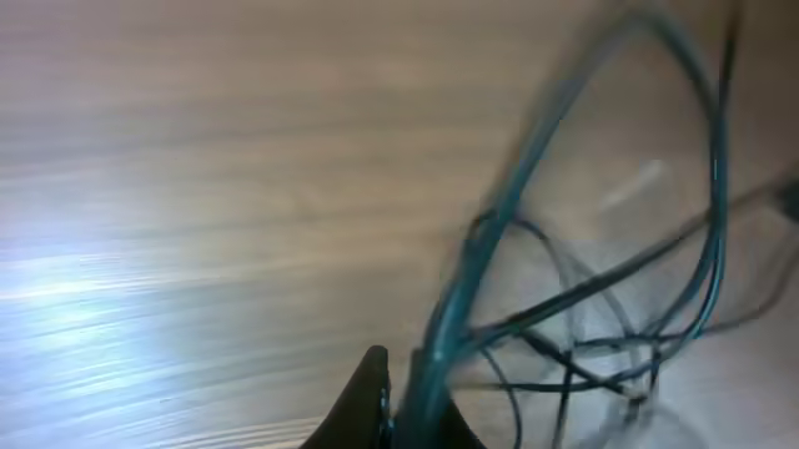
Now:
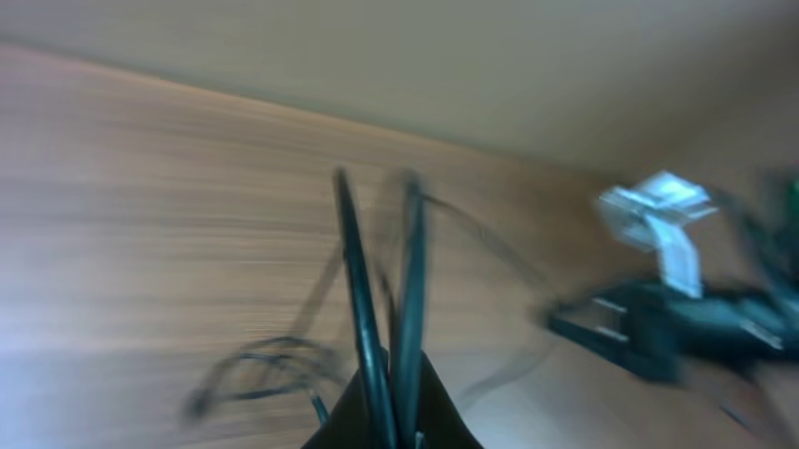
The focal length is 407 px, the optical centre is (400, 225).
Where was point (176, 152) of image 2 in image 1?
[200, 57]
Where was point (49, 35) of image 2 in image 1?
out of view
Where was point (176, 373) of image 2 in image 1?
[231, 305]
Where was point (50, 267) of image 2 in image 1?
[91, 203]
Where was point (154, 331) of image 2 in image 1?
[202, 261]
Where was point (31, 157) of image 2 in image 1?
[53, 86]
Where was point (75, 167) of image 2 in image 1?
[98, 91]
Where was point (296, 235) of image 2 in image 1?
[347, 137]
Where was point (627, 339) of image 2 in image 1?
moved
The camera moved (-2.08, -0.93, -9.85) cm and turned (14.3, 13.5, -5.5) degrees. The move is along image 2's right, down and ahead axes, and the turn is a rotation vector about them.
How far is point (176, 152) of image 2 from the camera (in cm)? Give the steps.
Same point in image 1: (200, 57)
Lens distortion: small
Corrected for the turn = (200, 57) rotated by (-14.3, -13.5, 5.5) degrees = (101, 127)
Disparity in x = 101 - 176 = -75 px
Pixels from centre = 101 - 400 = -299 px
Depth = (focal length * move right - pixels from centre * move ahead) / disparity = (407 * (-2.08) - (-299) * (-9.85)) / (-75) = (-846.56 - 2945.15) / (-75) = -3791.71 / (-75) = 50.6 cm
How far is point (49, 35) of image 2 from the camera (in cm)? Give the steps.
Same point in image 1: out of view, so can't triangulate
Estimated depth ~ 49.7 cm
